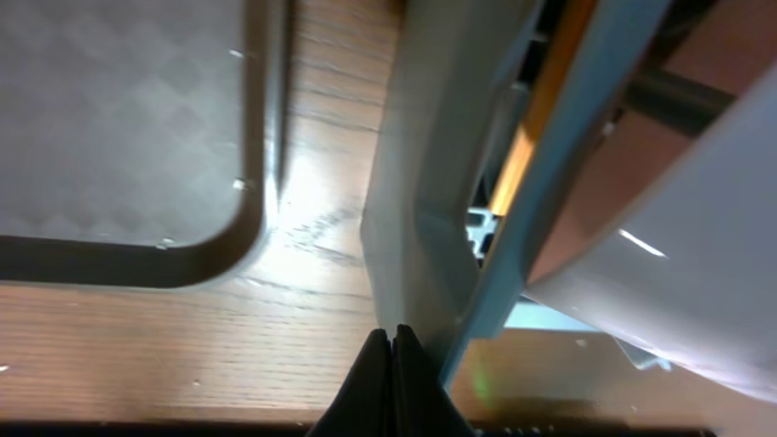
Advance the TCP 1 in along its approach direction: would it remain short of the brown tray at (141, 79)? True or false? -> true
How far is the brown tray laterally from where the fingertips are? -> 3.3 in left
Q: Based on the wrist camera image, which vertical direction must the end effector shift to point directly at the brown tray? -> up
